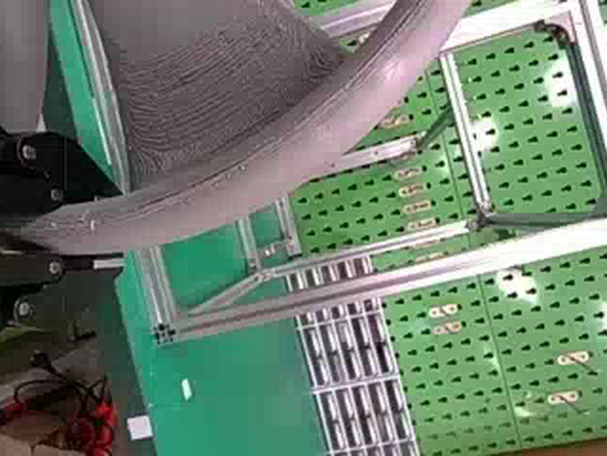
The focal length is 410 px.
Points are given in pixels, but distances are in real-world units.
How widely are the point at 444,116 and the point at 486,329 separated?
0.664m

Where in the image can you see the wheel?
(217,194)

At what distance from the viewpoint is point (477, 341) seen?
1160 mm

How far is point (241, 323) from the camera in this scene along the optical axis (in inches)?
14.94

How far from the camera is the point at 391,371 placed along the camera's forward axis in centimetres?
103.3

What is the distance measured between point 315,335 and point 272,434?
0.420m

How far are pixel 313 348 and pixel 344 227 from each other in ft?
1.167

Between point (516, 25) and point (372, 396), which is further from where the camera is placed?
point (372, 396)

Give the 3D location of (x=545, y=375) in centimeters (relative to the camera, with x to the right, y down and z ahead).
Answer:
(66.6, 40.6, 114.1)

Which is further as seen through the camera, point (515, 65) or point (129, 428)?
point (515, 65)

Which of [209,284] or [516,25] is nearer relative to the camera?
[516,25]

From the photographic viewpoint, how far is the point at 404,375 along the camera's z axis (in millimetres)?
1186

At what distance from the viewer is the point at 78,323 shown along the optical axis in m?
1.227

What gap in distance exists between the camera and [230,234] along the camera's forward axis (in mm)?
708

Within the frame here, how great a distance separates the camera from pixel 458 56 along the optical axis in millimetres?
1149

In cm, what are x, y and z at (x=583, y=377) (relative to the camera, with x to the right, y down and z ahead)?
(76.1, 40.7, 113.0)

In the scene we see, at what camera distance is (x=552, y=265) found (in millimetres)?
1131

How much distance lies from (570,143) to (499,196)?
227mm
